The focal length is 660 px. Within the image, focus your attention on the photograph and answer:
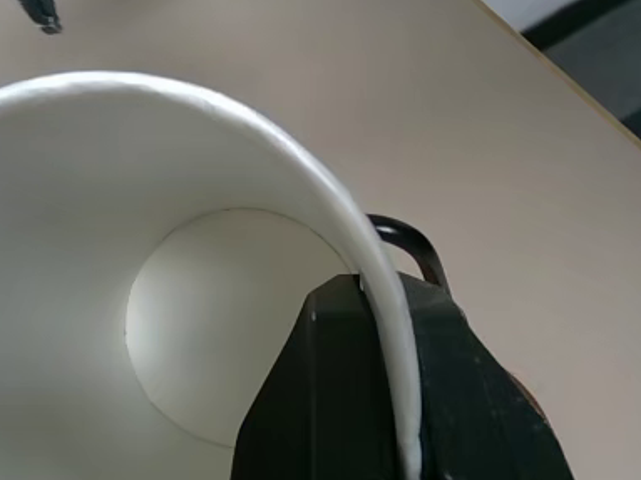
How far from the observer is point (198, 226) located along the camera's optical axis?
0.120m

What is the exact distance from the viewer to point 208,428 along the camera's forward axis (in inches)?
5.01

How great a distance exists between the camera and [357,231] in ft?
0.226

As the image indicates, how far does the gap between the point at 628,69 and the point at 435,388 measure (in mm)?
1029

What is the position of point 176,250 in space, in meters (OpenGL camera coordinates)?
(-0.027, -0.002, -0.122)

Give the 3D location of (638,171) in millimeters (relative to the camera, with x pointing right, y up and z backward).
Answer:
(135, 29, -284)

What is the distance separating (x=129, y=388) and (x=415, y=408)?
79 mm

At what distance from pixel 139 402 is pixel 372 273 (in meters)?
0.074

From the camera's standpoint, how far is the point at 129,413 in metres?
0.122

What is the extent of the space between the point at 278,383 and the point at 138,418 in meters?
0.068

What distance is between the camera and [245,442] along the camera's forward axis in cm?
6.1

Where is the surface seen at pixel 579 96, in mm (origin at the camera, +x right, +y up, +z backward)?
(118, 66, -307)

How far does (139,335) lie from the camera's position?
0.127 metres

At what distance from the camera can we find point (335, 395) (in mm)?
63

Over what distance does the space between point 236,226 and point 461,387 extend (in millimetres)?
64

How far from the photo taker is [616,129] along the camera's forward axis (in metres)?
0.295

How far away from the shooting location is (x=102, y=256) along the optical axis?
116 mm
